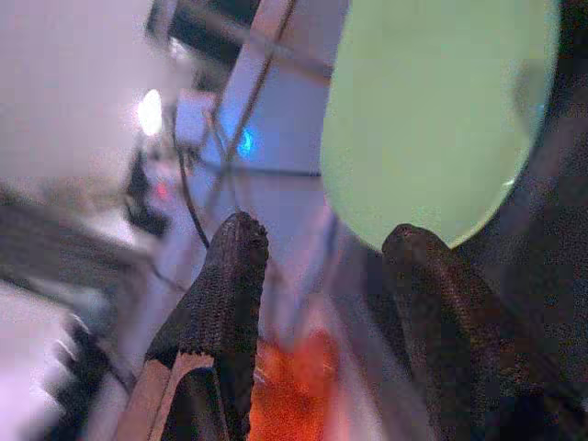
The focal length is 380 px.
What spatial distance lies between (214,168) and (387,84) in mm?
289

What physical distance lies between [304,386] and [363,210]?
0.201 metres

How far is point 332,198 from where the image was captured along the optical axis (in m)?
0.333

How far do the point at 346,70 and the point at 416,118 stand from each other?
4.36 inches

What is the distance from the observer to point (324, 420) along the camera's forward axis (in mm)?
321

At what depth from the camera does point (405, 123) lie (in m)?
0.266

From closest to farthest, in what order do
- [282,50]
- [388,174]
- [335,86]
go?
[388,174] → [335,86] → [282,50]

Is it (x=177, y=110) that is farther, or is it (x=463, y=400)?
(x=177, y=110)

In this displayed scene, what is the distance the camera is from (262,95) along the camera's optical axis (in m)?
0.507

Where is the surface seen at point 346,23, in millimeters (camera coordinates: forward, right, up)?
(330, 47, 178)

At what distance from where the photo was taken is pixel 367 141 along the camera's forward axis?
12.14 inches

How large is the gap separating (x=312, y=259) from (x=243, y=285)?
0.480 meters

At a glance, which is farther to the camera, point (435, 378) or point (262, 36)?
point (262, 36)

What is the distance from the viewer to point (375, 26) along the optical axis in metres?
0.296

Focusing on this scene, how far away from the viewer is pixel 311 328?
47.9cm

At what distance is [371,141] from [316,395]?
0.786 ft

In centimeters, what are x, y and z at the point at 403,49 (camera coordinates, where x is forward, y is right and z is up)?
(26.6, 7.9, 12.5)

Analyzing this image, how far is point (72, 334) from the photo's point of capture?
24.18 inches

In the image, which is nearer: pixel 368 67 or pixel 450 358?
pixel 450 358

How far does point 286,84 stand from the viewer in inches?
19.87

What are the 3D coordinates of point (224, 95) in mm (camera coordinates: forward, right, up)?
(502, -95, 172)

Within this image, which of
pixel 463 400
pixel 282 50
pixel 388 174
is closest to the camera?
pixel 463 400

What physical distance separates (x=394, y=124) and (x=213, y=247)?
9.02 inches
